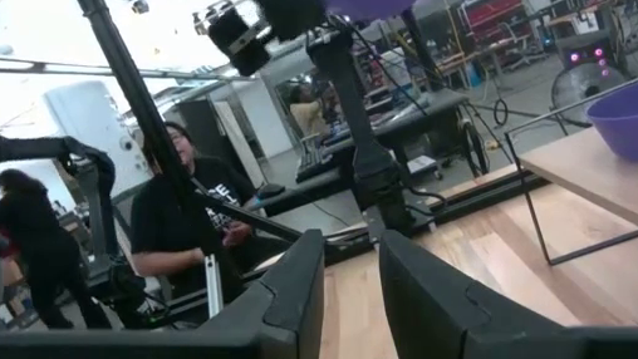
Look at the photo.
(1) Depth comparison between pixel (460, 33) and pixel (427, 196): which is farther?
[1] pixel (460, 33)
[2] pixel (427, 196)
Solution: 1
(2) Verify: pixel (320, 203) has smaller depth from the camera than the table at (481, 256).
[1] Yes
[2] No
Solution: 2
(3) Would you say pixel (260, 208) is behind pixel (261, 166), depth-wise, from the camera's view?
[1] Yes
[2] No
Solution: 2
